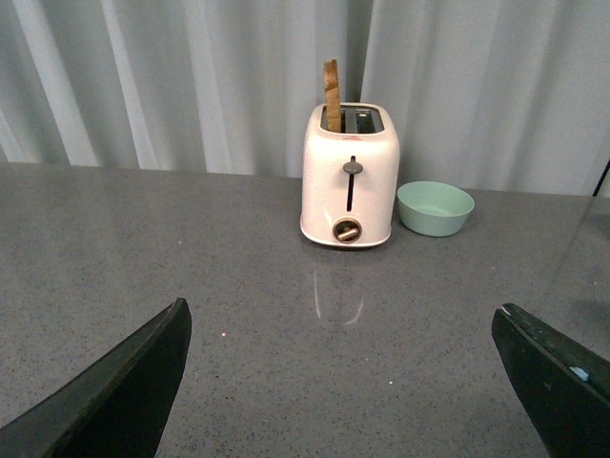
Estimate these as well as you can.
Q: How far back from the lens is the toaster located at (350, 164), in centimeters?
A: 46.2 centimeters
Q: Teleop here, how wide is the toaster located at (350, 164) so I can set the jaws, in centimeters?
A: 12.4 centimeters
